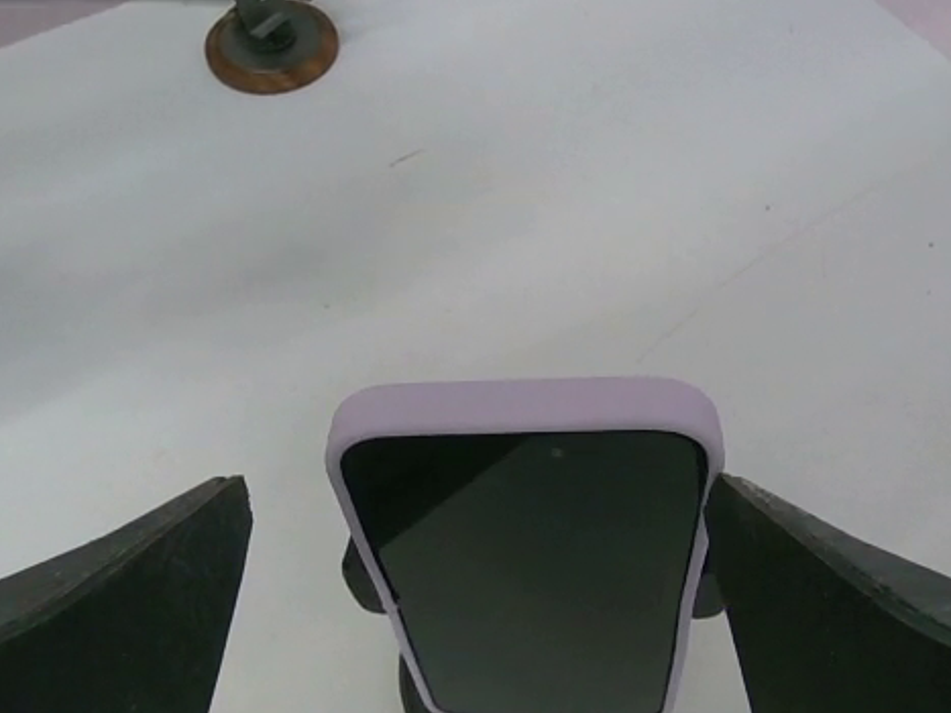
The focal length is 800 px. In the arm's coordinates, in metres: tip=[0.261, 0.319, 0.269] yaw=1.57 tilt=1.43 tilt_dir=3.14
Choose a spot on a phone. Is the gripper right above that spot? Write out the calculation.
Phone: at (530, 546)
Where the gripper would land: (474, 512)
Error right in the image ≈ 0.012 m
Error up in the image ≈ -0.001 m
Image right, in the arm's axes = (cos(yaw), sin(yaw)) = (cos(1.57), sin(1.57)) = (0.001, 1.000)
Image up, in the arm's axes = (-sin(yaw), cos(yaw)) = (-1.000, 0.001)
Move = error right × image right + error up × image up = 0.012 × (0.001, 1.000) + (-0.001) × (-1.000, 0.001) = (0.001, 0.012) m
Target = tip + move = (0.261, 0.319) + (0.001, 0.012) = (0.262, 0.331) m
Length of the move = √(0.001² + 0.012²) = 0.012 m
Lined up (within 0.02 m)? 0.012 < 0.02, so yes
